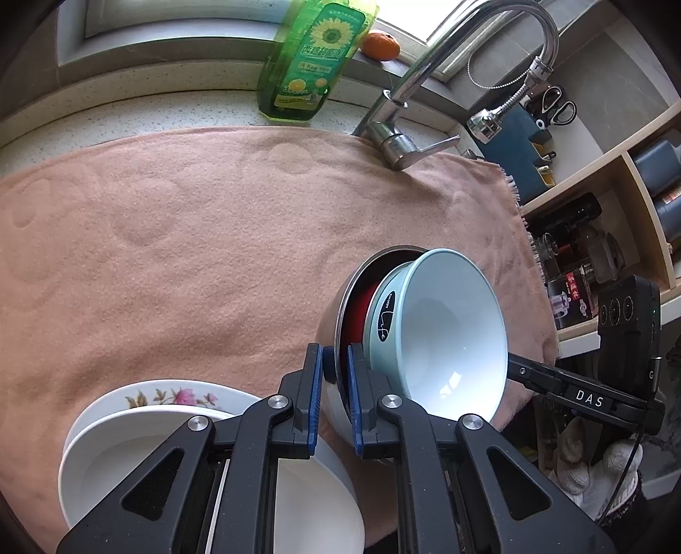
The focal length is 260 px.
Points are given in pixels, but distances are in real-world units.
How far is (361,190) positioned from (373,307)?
0.555 feet

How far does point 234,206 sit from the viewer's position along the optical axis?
187mm

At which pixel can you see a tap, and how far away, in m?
[397,147], 0.263 m

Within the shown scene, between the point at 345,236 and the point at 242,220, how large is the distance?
89 millimetres

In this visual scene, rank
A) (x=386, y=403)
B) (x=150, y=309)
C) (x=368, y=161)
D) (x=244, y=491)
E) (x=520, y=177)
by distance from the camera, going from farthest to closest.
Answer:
1. (x=520, y=177)
2. (x=368, y=161)
3. (x=150, y=309)
4. (x=386, y=403)
5. (x=244, y=491)

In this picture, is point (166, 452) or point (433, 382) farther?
point (433, 382)

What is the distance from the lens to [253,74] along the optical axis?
264 mm

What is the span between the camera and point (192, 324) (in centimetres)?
14.7

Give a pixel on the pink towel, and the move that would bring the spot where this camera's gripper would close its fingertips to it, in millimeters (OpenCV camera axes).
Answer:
(191,239), offset (-102, -65, 34)

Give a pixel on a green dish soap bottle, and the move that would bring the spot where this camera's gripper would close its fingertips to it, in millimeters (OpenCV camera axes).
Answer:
(313, 60), offset (-25, -279, 79)

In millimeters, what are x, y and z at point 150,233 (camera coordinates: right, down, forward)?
(-133, -35, 151)

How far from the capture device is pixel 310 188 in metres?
0.227

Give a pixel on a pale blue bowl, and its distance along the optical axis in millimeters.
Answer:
[446, 324], 157 millimeters

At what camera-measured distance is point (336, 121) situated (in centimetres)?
33.9

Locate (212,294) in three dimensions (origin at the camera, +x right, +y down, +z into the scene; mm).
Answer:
(-82, 8, 159)

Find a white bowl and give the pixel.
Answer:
(129, 454)

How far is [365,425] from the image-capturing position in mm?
67

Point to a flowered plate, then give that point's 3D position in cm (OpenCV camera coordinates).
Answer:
(170, 394), at (-8.8, 6.0, 10.9)

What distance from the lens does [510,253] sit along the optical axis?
374 mm

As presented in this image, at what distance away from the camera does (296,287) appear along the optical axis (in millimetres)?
188

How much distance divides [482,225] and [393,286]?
32.6 centimetres

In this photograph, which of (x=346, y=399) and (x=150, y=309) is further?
(x=150, y=309)

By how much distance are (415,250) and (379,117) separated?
0.205 m
